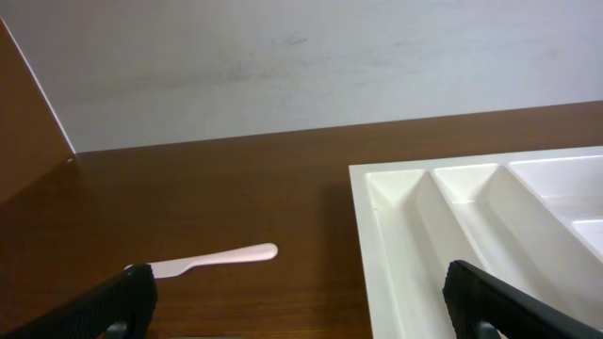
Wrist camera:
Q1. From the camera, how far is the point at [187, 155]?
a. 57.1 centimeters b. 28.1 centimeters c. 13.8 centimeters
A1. a

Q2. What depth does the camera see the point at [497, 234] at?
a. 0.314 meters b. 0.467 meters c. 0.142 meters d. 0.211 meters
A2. a

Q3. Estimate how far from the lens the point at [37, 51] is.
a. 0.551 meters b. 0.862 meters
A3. a

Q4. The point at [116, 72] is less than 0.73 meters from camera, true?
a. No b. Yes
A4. b

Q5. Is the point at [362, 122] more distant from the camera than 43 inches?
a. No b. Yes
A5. a

